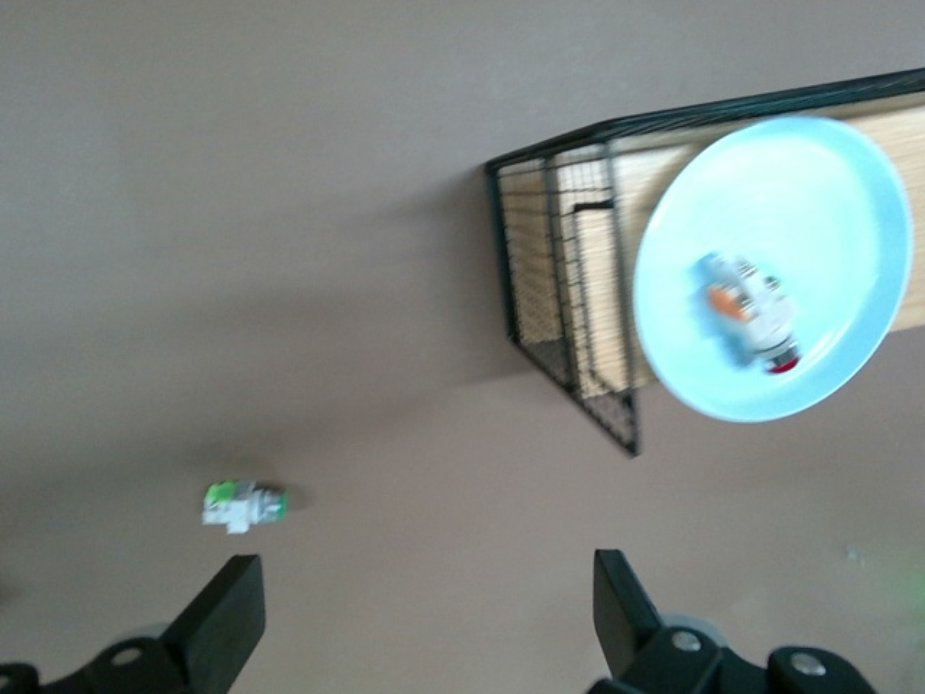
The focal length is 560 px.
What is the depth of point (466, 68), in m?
0.442
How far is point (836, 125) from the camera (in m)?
0.318
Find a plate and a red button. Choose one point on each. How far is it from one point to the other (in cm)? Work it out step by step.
Plate: at (839, 203), depth ≈ 34.5 cm
Red button: at (784, 367), depth ≈ 33.9 cm
Offset in the image plane ≈ 10.9 cm
Depth offset = 34.5 - 33.9 = 0.6 cm
Straight-line distance = √(offset in the image plane² + depth offset²) = √(10.9² + 0.6²) = 10.9 cm
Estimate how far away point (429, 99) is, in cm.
44.3
